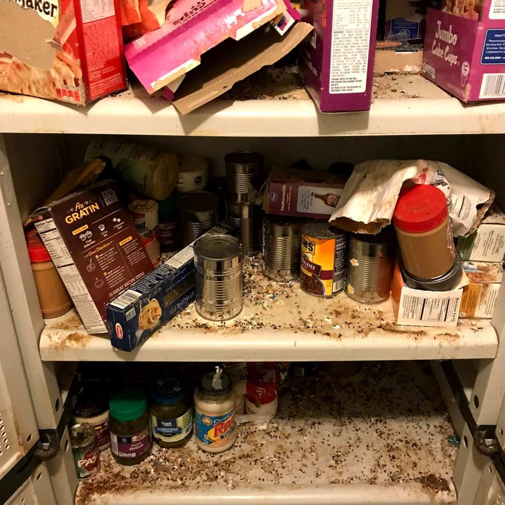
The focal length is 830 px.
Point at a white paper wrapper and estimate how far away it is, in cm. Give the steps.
Location: (385, 188)
Opposite edges: (340, 197), (493, 193)
Size in the image = sqrt((493 - 340)^2 + (197 - 193)^2) = 153 px
Real size: about 22.2 cm
Distance = focal length * real size / size in the image = 830 * 22.2 / 153 = 120.4 cm
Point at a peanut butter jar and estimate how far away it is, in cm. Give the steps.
Location: (424, 232)
Opposite edges: (416, 184), (432, 278)
Size in the image = sqrt((432 - 416)^2 + (278 - 184)^2) = 95 px
Real size: about 13.1 cm
Distance = focal length * real size / size in the image = 830 * 13.1 / 95 = 114.5 cm
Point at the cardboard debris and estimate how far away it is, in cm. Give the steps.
Location: (234, 64)
Opposite edges: (173, 102), (306, 23)
Size in the image = sqrt((306 - 173)^2 + (102 - 23)^2) = 155 px
Real size: about 19.9 cm
Distance = focal length * real size / size in the image = 830 * 19.9 / 155 = 106.6 cm
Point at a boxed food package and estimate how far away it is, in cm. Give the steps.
Location: (92, 248)
Opposite edges: (80, 191), (106, 330)
Size in the image = sqrt((106 - 80)^2 + (330 - 191)^2) = 141 px
Real size: about 20.4 cm
Distance = focal length * real size / size in the image = 830 * 20.4 / 141 = 120.1 cm
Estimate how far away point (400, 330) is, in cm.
121.1
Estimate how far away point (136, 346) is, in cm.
118.3
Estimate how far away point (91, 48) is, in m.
1.02
